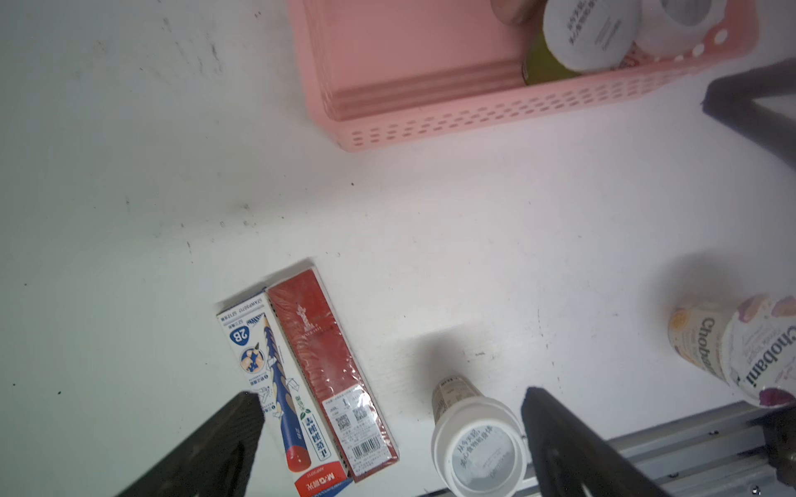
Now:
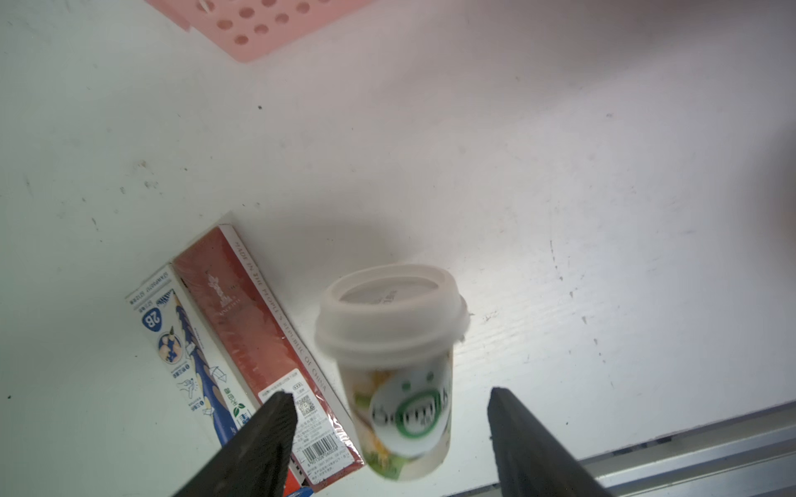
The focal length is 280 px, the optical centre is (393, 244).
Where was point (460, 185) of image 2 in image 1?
[486, 265]
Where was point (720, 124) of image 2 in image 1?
[636, 254]
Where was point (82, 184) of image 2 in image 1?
[183, 213]
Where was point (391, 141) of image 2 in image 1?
[445, 227]
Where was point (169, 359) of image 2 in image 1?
[250, 369]
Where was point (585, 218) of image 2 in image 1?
[560, 298]
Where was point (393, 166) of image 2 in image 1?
[444, 244]
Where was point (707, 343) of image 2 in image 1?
[619, 384]
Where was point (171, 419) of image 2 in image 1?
hidden
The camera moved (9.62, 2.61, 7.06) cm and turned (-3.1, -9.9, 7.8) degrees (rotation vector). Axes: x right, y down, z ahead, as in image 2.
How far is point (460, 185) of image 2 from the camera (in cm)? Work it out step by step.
Match in image 1: (486, 265)
Lens distortion: small
With the camera's turn undone = (486, 265) rotated by (3.1, 9.9, -7.8) degrees = (544, 234)
Shift in x = 544 - 460 = 84 px
Pixels from centre = 544 - 393 = 151 px
Depth = (focal length * move right - pixels from centre * move ahead) / shift = (280 * 9.62 - 151 * 7.06) / 84 = (2693.6 - 1066.06) / 84 = 1627.54 / 84 = 19.4 cm
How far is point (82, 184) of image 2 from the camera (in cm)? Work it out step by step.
Match in image 1: (183, 213)
Lens distortion: small
With the camera's turn undone = (183, 213) rotated by (3.1, 9.9, -7.8) degrees = (247, 225)
Shift in x = 247 - 82 = 165 px
Pixels from centre = 247 - 393 = -146 px
Depth = (focal length * move right - pixels from centre * move ahead) / shift = (280 * 9.62 - (-146) * 7.06) / 165 = (2693.6 - (-1030.76)) / 165 = 3724.36 / 165 = 22.6 cm
